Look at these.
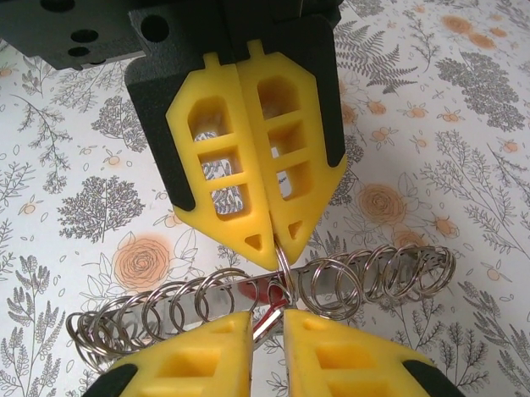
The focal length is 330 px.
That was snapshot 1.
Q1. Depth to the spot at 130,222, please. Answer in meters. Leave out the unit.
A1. 0.252

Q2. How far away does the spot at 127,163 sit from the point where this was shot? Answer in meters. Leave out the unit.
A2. 0.280

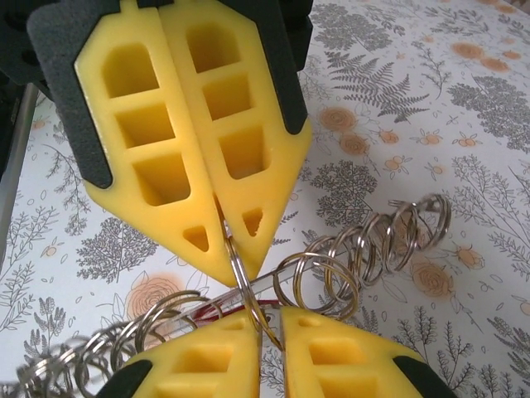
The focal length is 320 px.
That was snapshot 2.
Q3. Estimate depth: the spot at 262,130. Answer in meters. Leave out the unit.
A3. 0.074

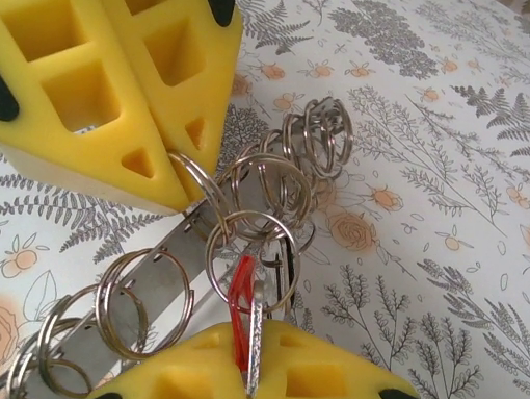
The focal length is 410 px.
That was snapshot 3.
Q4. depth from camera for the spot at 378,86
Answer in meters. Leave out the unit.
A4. 0.344

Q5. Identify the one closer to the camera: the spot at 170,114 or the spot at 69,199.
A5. spot at 170,114

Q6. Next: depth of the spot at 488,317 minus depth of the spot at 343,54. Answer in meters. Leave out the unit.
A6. -0.131

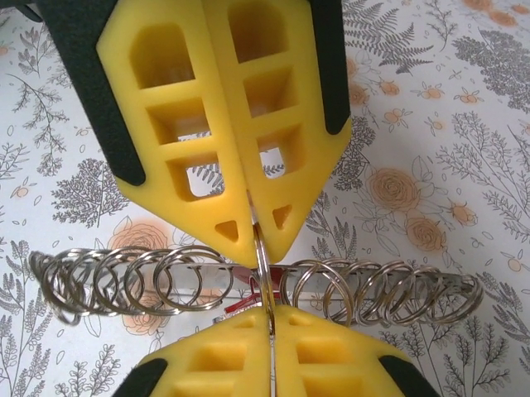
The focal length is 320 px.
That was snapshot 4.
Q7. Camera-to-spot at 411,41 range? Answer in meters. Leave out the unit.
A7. 0.355

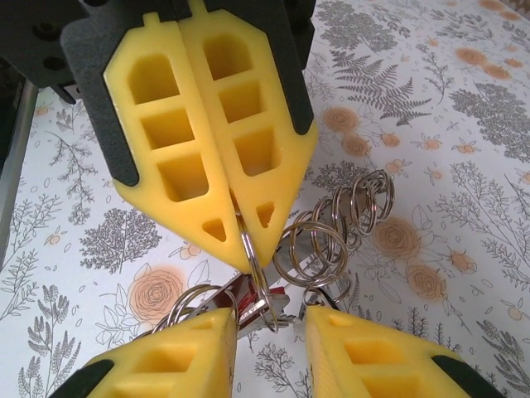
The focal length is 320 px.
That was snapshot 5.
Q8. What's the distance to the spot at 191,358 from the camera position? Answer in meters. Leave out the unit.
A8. 0.070

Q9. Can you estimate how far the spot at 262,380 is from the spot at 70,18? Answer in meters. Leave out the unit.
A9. 0.211

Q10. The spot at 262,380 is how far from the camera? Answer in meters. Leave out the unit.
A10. 0.207

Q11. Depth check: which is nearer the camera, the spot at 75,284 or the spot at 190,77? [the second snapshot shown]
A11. spot at 190,77

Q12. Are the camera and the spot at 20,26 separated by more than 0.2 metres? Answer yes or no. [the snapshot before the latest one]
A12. yes

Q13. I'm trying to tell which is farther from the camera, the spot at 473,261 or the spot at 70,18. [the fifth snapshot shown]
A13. spot at 473,261

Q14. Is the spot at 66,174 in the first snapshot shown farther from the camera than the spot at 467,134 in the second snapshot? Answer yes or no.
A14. no

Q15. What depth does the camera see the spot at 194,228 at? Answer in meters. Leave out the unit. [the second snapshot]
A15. 0.071

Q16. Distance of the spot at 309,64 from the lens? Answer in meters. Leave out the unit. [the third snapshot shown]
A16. 0.346

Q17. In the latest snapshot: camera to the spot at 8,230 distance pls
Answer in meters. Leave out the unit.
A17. 0.264

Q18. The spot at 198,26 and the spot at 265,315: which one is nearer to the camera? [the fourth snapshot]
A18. spot at 198,26

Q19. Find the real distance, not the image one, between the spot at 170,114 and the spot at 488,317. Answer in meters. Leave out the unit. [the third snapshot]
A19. 0.228

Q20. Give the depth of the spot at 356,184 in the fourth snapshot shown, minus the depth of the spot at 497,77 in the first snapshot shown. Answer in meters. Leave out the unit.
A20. -0.130

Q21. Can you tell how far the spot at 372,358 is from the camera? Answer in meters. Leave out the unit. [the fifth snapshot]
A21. 0.072

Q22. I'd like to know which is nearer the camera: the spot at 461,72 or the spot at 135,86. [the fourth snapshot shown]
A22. spot at 135,86

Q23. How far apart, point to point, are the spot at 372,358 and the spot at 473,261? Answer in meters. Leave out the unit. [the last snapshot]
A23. 0.237

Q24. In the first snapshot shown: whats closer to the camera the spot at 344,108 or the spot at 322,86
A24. spot at 322,86

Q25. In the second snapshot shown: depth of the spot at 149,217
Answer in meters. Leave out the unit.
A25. 0.070

